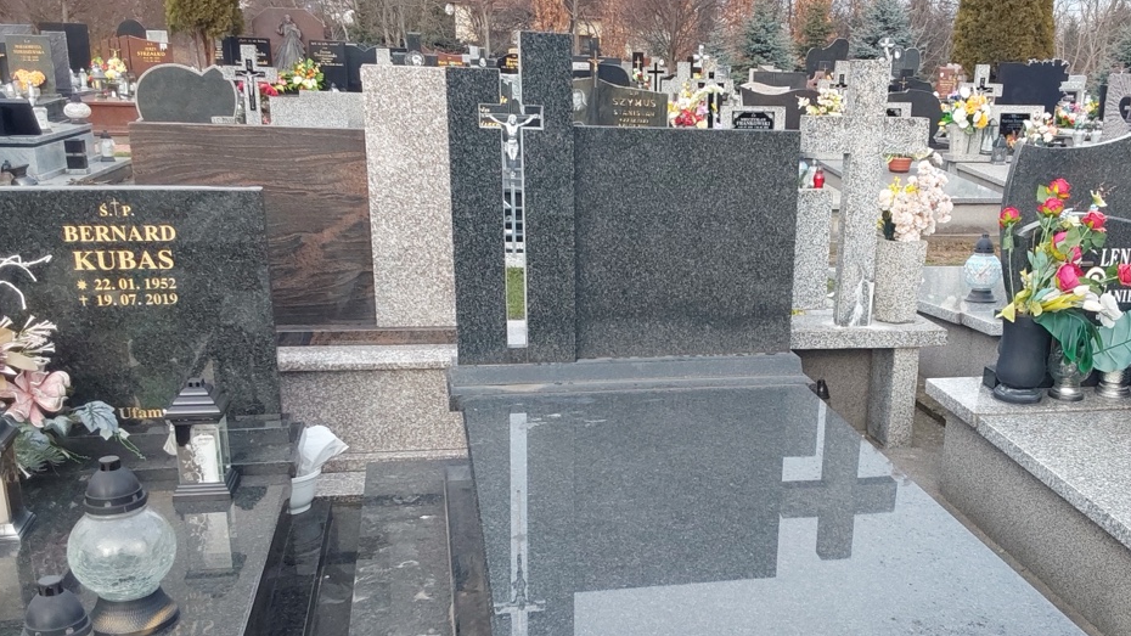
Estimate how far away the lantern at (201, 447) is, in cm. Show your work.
Edge pixels: (193, 378), (207, 500)
Real size ≈ 30.3 cm
Size in the image = √((207 − 193)² + (500 − 378)²) = 123 px
Focal length ≈ 1180 px
Distance = focal length × real size / size in the image = 1180 × 30.3 / 123 = 290.7 cm
